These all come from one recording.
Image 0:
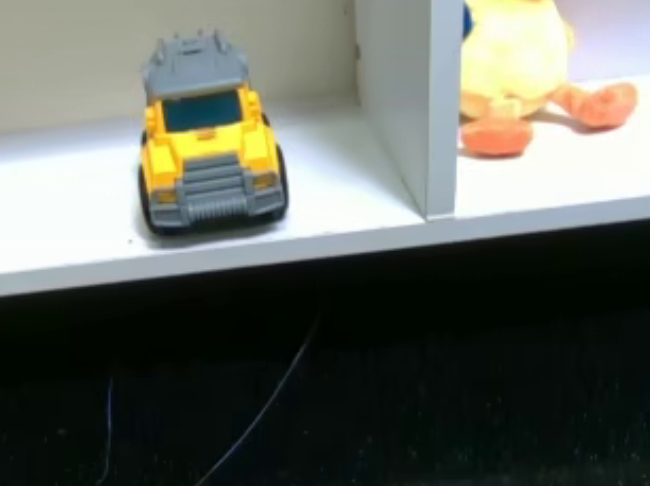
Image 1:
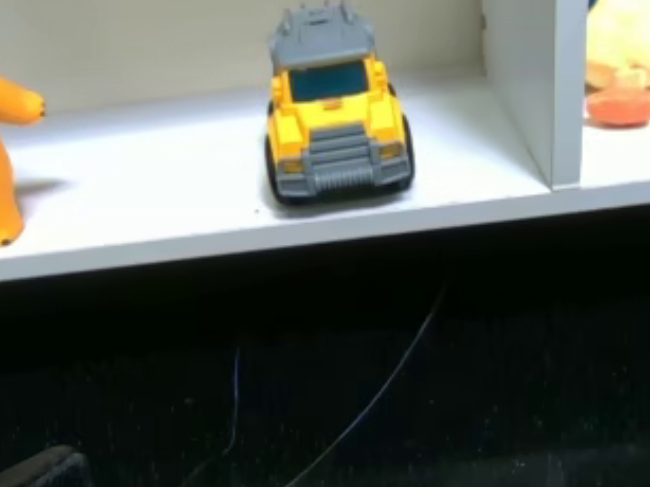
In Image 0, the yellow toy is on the right.
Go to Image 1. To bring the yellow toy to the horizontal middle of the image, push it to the left.
